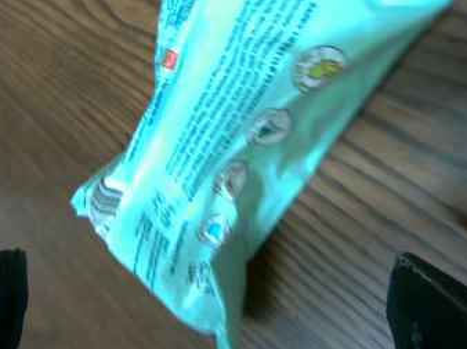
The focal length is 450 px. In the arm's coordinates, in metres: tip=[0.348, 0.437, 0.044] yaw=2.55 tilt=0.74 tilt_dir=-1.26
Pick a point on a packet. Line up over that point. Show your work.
Packet: pixel (297, 10)
Spot straight below the gripper: (306, 227)
Gap right in the picture ≈ 0.008 m
Gap up in the picture ≈ 0.060 m
Picture right, in the arm's axes = (cos(yaw), sin(yaw)) = (cos(2.55), sin(2.55)) = (-0.830, 0.558)
Picture up, in the arm's axes = (-sin(yaw), cos(yaw)) = (-0.558, -0.830)
Move = gap right * picture right + gap up * picture up = 0.008 * (-0.830, 0.558) + 0.060 * (-0.558, -0.830) = (-0.040, -0.045) m
Target = tip + move = (0.348, 0.437) + (-0.040, -0.045) = (0.308, 0.392) m
Distance to move = sqrt((-0.040)^2 + (-0.045)^2) = 0.060 m
Lined up already (within 0.02 m)? 0.060 >= 0.02, so no
